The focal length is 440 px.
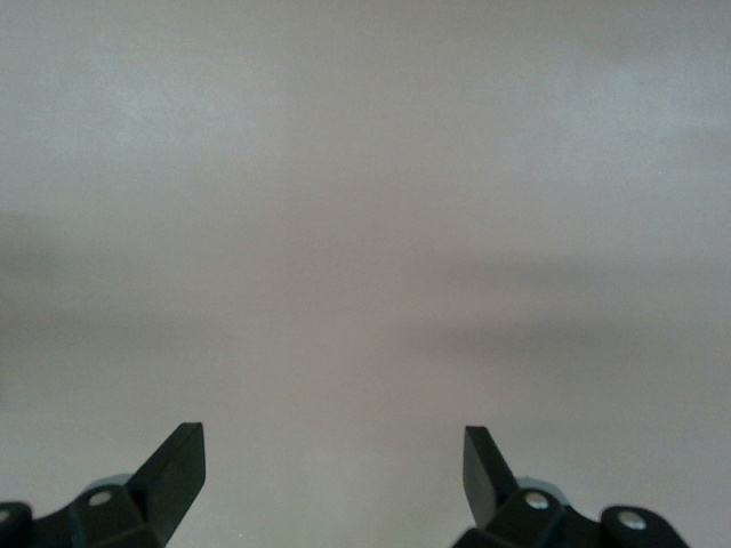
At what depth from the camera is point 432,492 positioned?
58.8cm

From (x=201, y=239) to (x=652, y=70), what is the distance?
53.0 centimetres

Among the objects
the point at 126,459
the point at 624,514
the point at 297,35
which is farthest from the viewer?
the point at 126,459

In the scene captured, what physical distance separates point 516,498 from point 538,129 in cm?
46.0

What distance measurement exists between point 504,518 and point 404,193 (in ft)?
1.393

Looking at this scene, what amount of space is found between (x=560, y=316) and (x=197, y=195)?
449 mm

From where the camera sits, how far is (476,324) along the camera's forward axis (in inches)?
21.03

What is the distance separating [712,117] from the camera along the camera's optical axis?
0.484 metres

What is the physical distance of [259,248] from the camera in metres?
0.509

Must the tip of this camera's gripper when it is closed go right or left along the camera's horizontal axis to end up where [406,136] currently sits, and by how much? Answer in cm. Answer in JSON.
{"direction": "right", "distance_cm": 5.2}

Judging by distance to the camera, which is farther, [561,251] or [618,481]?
[618,481]

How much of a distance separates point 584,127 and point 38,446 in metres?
0.770

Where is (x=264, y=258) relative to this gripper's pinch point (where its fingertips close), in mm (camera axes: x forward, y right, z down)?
(348, -109, -80)

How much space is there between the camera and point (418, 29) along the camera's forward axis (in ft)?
1.505

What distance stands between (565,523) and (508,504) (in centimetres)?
1.3

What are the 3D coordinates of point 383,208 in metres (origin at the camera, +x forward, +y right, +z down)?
(0.501, 0.017, -0.076)

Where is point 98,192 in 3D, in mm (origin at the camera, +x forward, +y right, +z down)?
(491, -302, -94)

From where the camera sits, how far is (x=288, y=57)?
1.520 ft

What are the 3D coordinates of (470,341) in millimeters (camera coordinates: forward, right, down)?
(539, 124, 81)

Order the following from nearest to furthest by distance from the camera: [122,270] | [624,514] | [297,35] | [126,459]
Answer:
[624,514] → [297,35] → [122,270] → [126,459]

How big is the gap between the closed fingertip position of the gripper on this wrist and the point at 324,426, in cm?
42.2

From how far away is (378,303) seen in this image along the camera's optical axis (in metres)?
0.526

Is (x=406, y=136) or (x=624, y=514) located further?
(x=406, y=136)

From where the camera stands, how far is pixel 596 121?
1.584ft

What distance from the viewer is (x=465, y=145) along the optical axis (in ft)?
1.596

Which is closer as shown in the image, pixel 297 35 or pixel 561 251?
pixel 297 35

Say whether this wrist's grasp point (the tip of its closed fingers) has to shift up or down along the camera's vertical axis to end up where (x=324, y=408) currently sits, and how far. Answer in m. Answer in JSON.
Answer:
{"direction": "down", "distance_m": 0.107}
